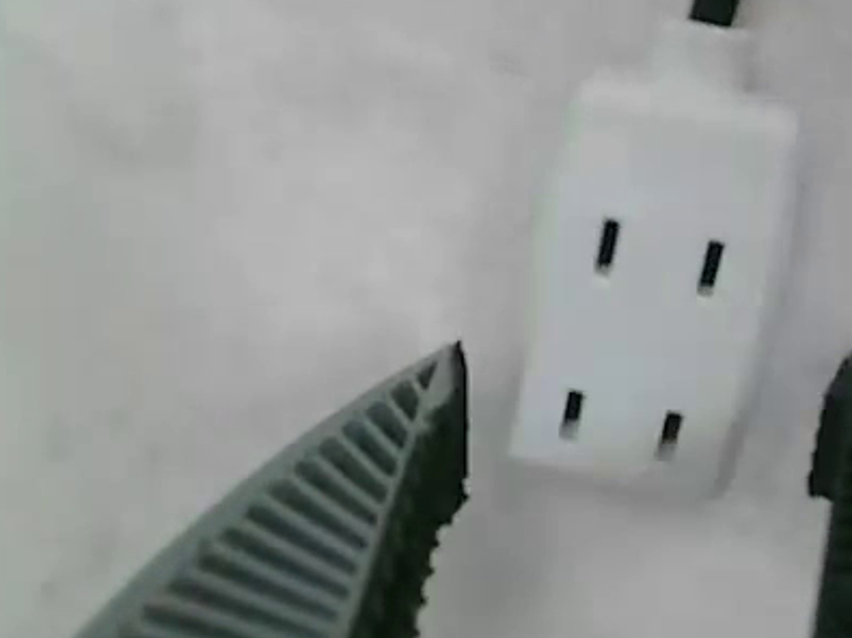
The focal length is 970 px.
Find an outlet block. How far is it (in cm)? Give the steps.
Pixel: (676, 227)
Opposite edges: (607, 478), (709, 26)
Size in pixels = √((709 − 607)² + (478 − 26)²) = 463 px
Actual size ≈ 5.7 cm
Depth = focal length × actual size ÷ size in pixels = 970 × 5.7 ÷ 463 = 11.9 cm
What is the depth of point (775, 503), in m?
0.144
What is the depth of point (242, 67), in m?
0.134
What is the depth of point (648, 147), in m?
0.113
